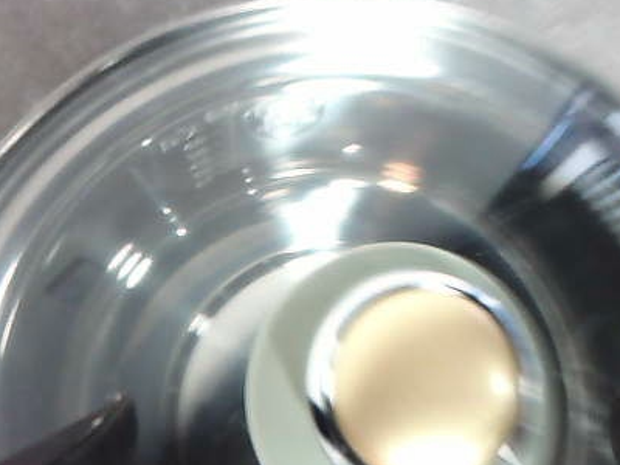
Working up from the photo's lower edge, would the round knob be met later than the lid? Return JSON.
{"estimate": "no"}
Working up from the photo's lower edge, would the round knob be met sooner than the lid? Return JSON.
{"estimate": "yes"}
